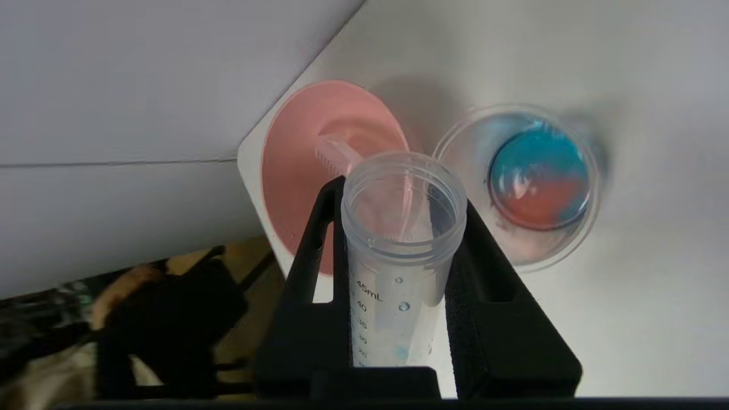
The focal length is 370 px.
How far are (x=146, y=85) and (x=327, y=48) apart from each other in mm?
165

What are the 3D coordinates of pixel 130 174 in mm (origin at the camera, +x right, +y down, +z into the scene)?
(-240, -29, 380)

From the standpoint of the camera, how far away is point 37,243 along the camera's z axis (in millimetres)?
413

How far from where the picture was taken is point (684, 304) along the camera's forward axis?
0.729 ft

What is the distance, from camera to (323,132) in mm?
328

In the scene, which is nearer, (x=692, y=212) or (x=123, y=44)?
(x=692, y=212)

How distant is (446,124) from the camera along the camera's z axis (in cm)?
29.8

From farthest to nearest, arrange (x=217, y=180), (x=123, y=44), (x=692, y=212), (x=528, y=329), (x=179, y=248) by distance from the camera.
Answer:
(x=179, y=248)
(x=217, y=180)
(x=123, y=44)
(x=692, y=212)
(x=528, y=329)

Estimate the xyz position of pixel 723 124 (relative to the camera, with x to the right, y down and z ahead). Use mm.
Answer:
(201, -43, 203)

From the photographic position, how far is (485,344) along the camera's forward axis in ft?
0.226

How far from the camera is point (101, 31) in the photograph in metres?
0.229

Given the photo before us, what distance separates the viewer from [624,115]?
228mm

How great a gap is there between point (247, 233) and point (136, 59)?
0.579m

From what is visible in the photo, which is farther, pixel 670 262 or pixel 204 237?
pixel 204 237

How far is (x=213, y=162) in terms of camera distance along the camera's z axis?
1.463 feet

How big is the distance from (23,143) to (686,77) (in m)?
0.448

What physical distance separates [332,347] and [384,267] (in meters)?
0.029
